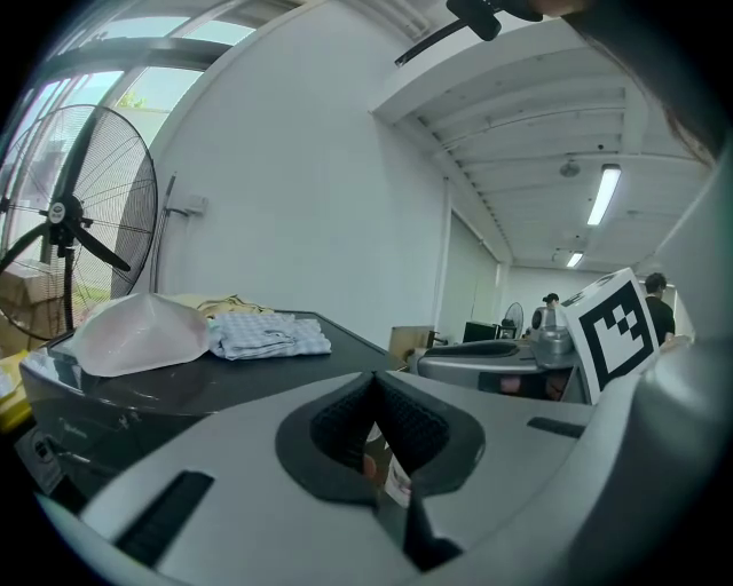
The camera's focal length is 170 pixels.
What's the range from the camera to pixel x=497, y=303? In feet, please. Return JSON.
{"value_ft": 14.8}
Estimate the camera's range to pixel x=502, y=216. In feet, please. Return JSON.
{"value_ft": 8.7}
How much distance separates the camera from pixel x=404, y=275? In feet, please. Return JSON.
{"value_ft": 4.6}
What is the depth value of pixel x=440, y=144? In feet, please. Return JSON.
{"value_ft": 4.7}
